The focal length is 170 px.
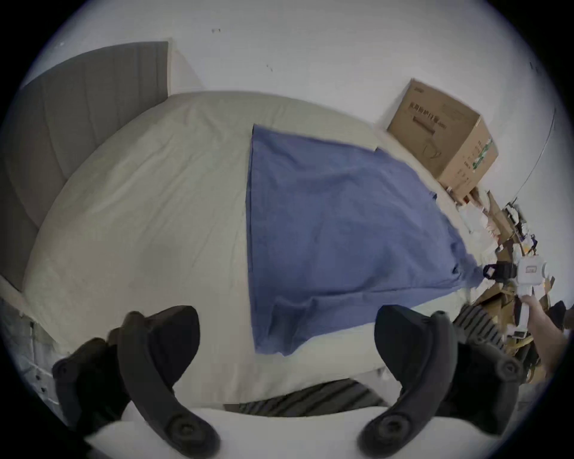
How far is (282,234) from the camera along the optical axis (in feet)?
0.750

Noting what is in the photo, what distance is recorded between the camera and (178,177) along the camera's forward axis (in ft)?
0.813

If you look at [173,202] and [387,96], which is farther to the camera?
[387,96]

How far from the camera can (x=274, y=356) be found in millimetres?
144

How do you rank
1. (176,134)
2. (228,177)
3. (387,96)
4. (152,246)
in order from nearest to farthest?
1. (152,246)
2. (228,177)
3. (176,134)
4. (387,96)

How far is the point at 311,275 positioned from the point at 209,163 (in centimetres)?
26.3

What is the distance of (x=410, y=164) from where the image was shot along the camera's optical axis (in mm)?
633

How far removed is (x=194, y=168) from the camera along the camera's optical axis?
268 mm

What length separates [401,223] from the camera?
306 millimetres

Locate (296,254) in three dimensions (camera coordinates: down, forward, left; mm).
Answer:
(31, 216, -12)

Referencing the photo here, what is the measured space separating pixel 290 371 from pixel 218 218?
208 mm

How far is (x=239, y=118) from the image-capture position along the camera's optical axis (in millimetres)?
443

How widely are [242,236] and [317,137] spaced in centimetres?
40.6

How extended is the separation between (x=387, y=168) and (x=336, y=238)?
0.348 metres

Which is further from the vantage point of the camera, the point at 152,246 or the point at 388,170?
the point at 388,170

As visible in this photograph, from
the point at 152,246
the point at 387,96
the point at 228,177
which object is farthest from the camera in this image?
the point at 387,96

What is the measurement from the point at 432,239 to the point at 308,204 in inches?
12.51

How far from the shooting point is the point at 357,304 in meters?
0.192

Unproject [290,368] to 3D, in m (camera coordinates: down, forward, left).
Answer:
(0.143, 0.139, -0.003)

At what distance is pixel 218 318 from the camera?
15.6cm

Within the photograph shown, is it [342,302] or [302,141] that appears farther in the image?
[302,141]

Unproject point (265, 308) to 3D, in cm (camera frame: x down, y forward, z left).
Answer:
(8.4, 16.9, 2.4)

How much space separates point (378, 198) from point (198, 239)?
348 mm
